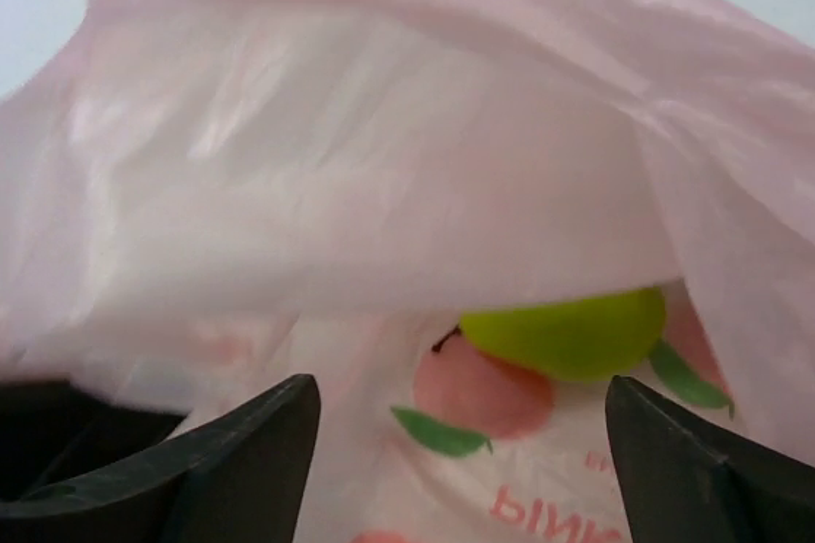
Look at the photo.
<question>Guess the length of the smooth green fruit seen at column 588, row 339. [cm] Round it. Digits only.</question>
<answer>8</answer>
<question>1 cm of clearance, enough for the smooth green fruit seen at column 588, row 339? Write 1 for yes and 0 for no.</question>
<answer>0</answer>
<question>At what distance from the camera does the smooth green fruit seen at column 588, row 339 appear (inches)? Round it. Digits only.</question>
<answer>9</answer>
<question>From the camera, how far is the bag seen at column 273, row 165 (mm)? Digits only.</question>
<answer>334</answer>
